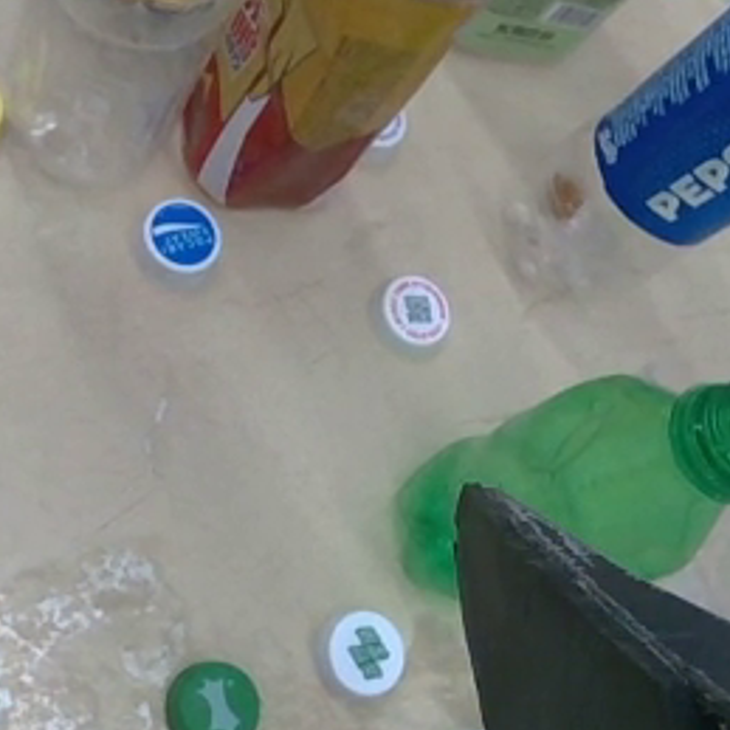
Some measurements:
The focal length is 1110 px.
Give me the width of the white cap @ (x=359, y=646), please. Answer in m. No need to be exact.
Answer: 0.03 meters
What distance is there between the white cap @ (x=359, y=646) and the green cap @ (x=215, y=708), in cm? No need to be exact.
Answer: 6 centimeters
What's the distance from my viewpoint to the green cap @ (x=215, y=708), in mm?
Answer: 357 millimeters
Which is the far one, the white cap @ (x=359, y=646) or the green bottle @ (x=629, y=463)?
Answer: the white cap
